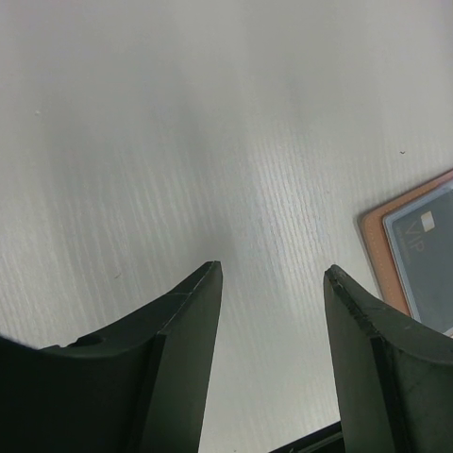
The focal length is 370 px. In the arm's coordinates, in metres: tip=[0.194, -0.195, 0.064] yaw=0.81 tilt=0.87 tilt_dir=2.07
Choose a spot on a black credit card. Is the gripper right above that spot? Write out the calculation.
Black credit card: pixel (443, 283)
Going straight down, the gripper lands at: (238, 258)
Offset right in the picture ≈ 0.132 m
Offset up in the picture ≈ -0.022 m
Picture right, in the arm's axes = (cos(yaw), sin(yaw)) = (cos(0.81), sin(0.81)) = (0.689, 0.724)
Picture up, in the arm's axes = (-sin(yaw), cos(yaw)) = (-0.724, 0.689)
Move = offset right * picture right + offset up * picture up = 0.132 * (0.689, 0.724) + (-0.022) * (-0.724, 0.689) = (0.107, 0.080) m
Goal = tip + move = (0.194, -0.195) + (0.107, 0.080) = (0.301, -0.115) m
Distance to move = sqrt(0.107^2 + 0.080^2) = 0.134 m
Lined up (within 0.02 m)? 0.134 >= 0.02, so no
